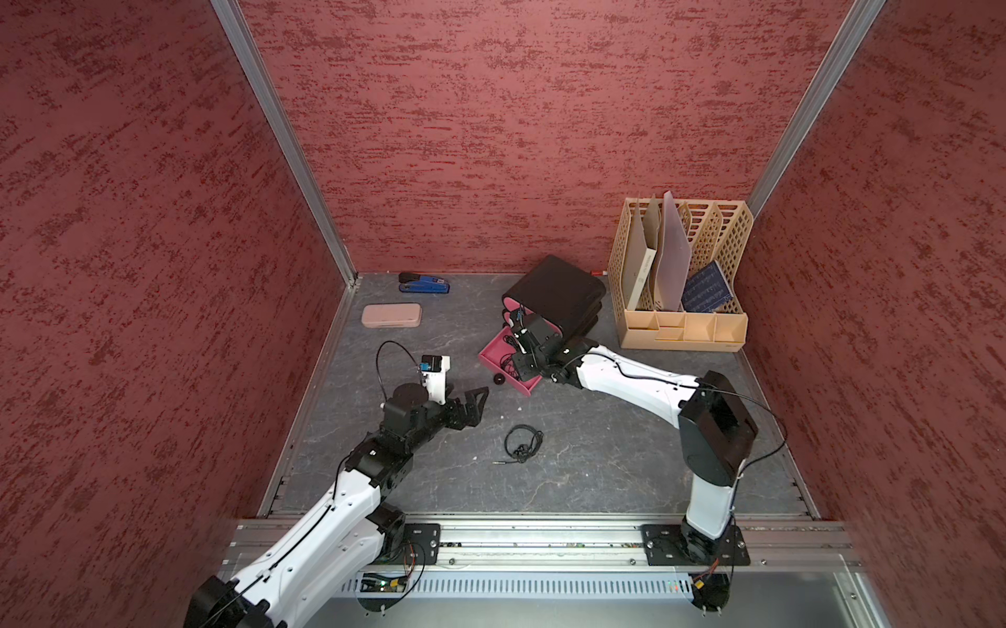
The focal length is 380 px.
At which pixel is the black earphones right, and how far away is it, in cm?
(520, 455), 86.6 cm
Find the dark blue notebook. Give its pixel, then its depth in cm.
(708, 289), 103.4 cm
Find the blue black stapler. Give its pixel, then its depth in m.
(409, 282), 1.175 m
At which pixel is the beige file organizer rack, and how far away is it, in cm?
(674, 268), 103.3 cm
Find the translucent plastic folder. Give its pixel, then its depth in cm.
(674, 266), 103.3 cm
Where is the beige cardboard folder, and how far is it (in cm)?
(641, 256), 88.7 cm
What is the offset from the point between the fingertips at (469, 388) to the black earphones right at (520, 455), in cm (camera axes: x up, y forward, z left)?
-16.3, 5.6, -11.0
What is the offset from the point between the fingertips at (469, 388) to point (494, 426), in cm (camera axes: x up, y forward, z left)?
-11.2, 10.4, -4.8
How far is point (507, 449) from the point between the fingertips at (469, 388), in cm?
18.9
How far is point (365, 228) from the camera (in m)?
1.135
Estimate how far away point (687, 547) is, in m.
0.675
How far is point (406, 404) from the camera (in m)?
0.600
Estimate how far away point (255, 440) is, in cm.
82.2
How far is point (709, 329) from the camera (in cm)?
104.9
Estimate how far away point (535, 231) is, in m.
1.133
